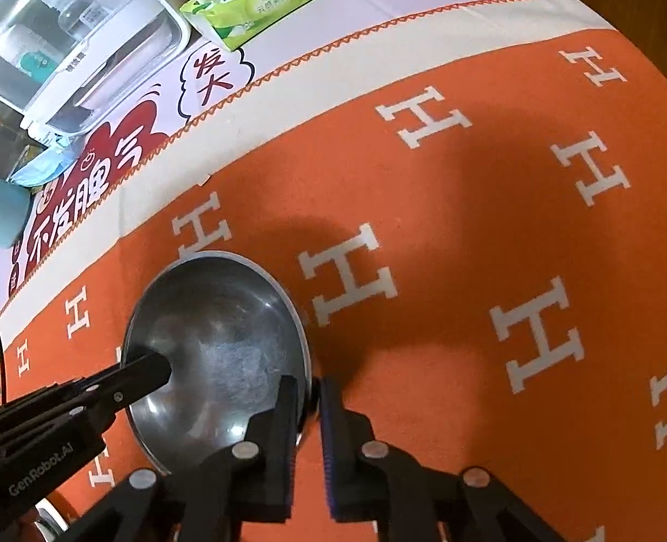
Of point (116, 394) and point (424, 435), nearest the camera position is point (116, 394).
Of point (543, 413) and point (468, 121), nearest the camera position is point (543, 413).
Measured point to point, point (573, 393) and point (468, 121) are 17 centimetres apart.
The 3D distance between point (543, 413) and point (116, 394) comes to 21 centimetres.
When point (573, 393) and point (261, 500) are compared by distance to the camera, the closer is point (261, 500).
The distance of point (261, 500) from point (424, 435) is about 11 centimetres.
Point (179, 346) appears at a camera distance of 15 centimetres.
